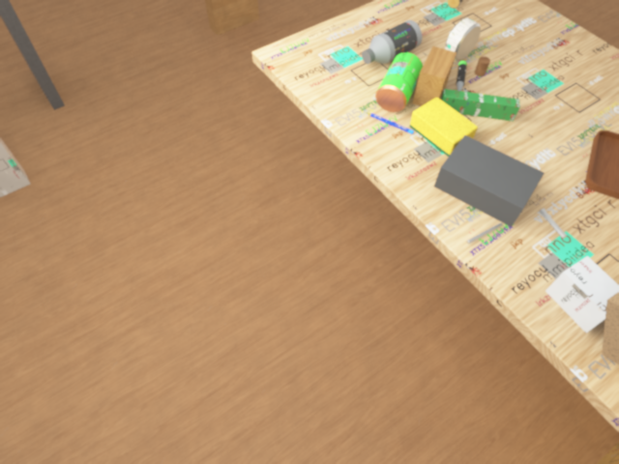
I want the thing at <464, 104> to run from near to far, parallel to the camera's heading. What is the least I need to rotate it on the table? 81°
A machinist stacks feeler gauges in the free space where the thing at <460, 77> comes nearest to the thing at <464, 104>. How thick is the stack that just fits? 2.4 cm
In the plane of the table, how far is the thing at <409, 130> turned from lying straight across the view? 32°
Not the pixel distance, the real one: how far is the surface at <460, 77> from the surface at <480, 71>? 5.6 cm
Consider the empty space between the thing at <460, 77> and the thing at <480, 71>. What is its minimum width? 1.9 cm
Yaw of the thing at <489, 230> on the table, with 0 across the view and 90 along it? 30°
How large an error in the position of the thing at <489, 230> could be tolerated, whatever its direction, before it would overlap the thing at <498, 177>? 0.6 cm
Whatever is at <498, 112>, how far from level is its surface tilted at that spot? 90°
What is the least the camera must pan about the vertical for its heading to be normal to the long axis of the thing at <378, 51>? 38°
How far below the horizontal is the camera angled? 57°
